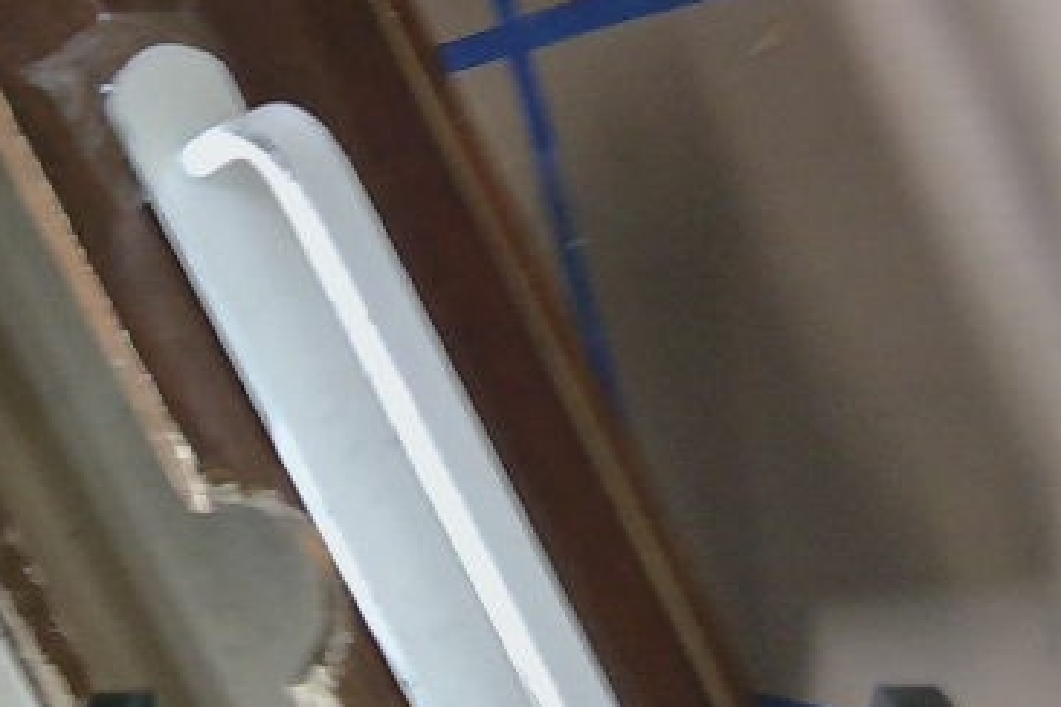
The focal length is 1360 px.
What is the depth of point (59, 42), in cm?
26.7
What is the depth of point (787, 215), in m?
0.372
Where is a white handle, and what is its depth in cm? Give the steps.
Location: (279, 236)
Opposite edges: (311, 513), (480, 429)
Apparent span = √((480 - 311)² + (513 - 429)²) = 189 px
True span ≈ 3.9 cm
Depth = focal length × true span / apparent span = 1360 × 3.9 / 189 = 28.1 cm
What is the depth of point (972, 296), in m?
0.343
